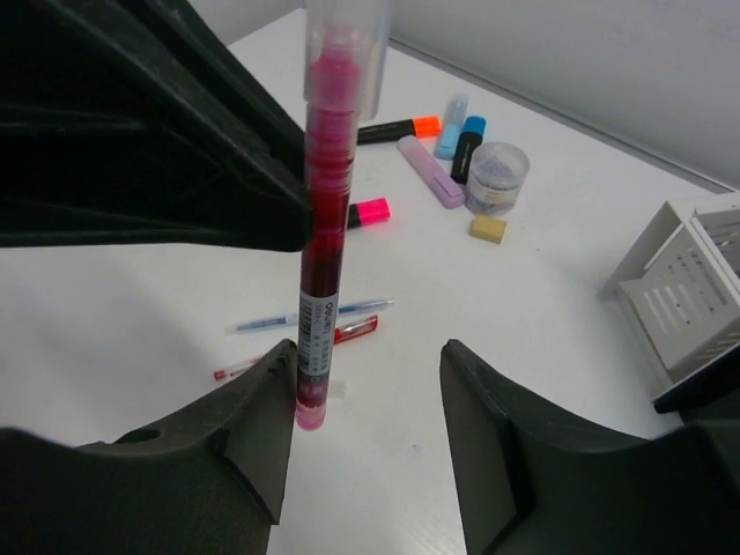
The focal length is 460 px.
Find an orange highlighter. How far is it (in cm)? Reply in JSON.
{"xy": [428, 126], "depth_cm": 55.5}
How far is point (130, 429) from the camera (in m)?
0.363
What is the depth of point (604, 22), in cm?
54.3
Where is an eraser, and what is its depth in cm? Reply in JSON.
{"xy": [487, 228], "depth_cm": 46.4}
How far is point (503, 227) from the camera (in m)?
0.463
